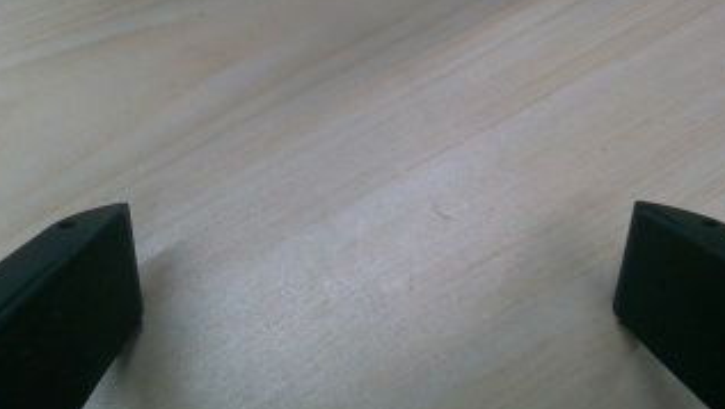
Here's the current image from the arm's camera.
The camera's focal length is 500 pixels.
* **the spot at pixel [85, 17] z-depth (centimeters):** 15
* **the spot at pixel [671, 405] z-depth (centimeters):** 11
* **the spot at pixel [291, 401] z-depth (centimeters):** 11
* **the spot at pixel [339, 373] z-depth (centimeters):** 11
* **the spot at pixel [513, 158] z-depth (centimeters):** 14
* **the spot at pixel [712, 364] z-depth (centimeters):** 8
